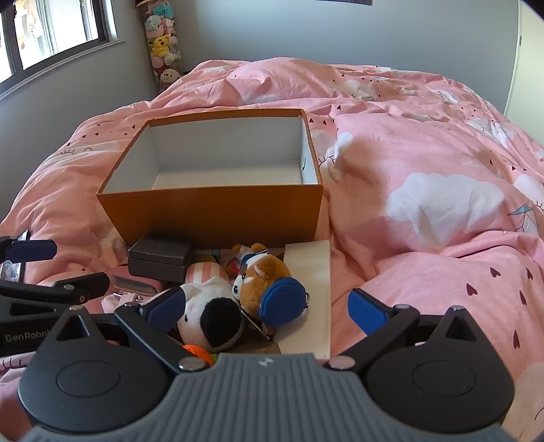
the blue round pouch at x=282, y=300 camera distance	0.220 m.
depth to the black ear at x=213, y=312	0.218 m.
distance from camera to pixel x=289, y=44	1.636 m.
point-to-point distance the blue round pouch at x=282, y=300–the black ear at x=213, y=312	0.063 m.
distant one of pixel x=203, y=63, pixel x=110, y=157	Pixel x=203, y=63.
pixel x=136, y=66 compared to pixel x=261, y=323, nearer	Pixel x=261, y=323.
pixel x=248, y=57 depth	1.769 m.
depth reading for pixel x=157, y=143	0.460 m.
